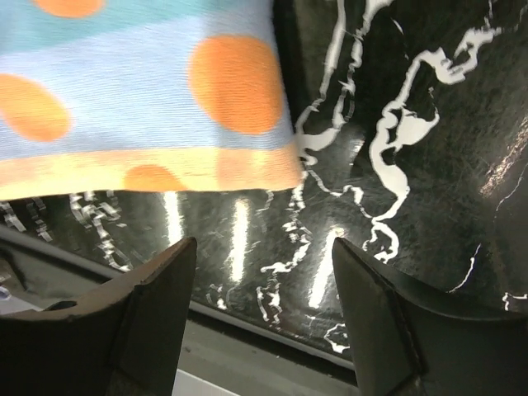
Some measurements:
Find the distance between the towel at 136,95 and the camera. Answer in centimeters. Round it. Reply in plain English. -> Estimated at 16 cm.
For alignment with the towel at 136,95, what lateral step should the arm take (centimeters)? Round it. Reply in plain English. -> Estimate: 6 cm left.
